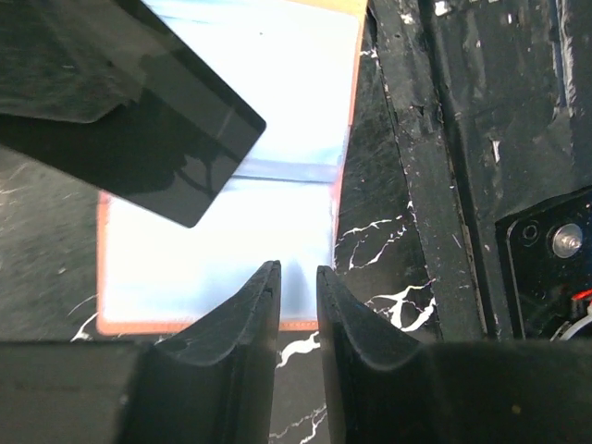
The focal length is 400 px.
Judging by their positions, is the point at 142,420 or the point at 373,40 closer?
the point at 142,420

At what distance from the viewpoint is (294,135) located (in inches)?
6.77

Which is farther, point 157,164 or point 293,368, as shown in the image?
point 293,368

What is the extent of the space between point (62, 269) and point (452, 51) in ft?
0.678

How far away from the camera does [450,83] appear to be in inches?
7.75

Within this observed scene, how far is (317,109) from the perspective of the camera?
171mm

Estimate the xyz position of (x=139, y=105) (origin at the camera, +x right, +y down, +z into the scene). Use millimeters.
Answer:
(-47, -34, 119)

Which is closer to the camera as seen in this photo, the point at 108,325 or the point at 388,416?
the point at 388,416

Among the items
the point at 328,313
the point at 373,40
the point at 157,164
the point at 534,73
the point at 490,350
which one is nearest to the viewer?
the point at 490,350

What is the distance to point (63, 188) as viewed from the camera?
0.166 m

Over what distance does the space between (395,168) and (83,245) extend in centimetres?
14.7

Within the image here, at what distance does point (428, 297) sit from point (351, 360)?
0.166 metres

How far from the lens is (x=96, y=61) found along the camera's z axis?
0.104 metres

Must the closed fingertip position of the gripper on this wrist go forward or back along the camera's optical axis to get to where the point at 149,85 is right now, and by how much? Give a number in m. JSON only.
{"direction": "back", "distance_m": 0.031}

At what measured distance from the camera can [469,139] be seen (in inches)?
8.09

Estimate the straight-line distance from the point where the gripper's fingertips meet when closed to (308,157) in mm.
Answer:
55

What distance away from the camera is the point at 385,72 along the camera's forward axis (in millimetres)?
186

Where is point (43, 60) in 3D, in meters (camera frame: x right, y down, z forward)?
(-0.060, -0.038, 0.095)

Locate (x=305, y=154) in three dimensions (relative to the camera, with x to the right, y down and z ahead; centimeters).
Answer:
(0.4, -2.9, 17.6)

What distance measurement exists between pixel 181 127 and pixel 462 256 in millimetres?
166

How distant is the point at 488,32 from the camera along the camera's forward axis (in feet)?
0.635

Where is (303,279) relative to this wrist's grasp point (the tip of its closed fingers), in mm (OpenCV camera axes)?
(4, 9, 47)

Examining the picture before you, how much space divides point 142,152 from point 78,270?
0.078m

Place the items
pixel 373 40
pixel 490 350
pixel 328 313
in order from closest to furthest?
1. pixel 490 350
2. pixel 328 313
3. pixel 373 40

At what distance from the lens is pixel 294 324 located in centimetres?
20.2

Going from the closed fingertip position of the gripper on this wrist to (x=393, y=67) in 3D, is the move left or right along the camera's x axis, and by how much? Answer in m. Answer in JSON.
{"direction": "right", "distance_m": 0.046}

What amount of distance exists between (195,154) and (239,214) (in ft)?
0.152
